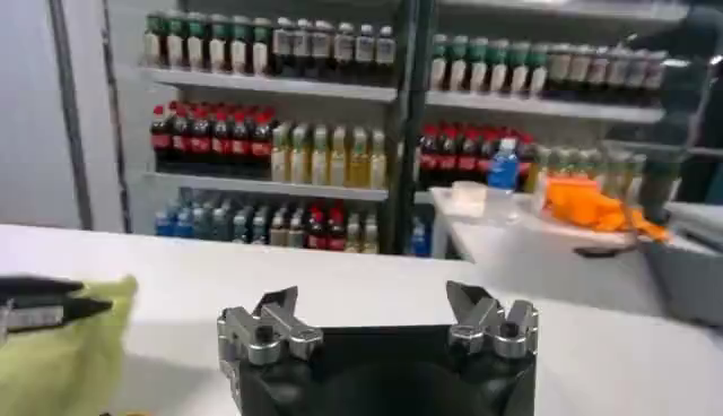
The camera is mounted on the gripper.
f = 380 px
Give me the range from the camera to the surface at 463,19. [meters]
The depth is 1.465 m.

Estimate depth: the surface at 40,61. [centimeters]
I'd estimate 181.1 cm.

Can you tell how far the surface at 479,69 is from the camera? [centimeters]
Roughly 132.0 cm.

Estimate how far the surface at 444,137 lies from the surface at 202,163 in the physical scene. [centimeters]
Around 90.3 cm, point to point.

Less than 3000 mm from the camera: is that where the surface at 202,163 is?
yes

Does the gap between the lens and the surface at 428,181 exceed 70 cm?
yes

